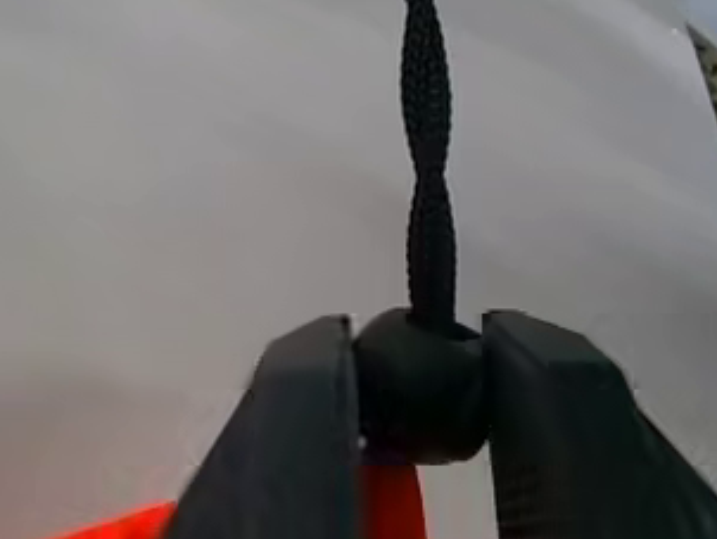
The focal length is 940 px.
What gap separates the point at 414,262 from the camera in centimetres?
10.2

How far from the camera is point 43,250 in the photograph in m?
0.167

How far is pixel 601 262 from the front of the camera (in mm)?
277

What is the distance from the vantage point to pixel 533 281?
9.80 inches

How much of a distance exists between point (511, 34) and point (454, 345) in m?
0.273

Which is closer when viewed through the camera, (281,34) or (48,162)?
(48,162)

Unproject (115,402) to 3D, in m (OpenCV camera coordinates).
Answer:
(-0.041, 0.022, 0.155)

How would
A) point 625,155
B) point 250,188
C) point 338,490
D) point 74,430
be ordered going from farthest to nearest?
point 625,155 > point 250,188 > point 74,430 > point 338,490

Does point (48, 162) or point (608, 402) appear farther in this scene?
point (48, 162)

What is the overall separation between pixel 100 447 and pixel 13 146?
6.6 cm

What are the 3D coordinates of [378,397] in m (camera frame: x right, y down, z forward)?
(0.002, 0.013, 0.094)

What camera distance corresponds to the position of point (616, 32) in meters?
0.416

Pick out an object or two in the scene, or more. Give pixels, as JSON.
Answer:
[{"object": "black cord stopper", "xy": [421, 383]}]

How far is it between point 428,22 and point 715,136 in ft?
1.079

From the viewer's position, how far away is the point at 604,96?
359 millimetres

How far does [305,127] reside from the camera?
236 millimetres

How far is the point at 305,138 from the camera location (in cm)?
23.2
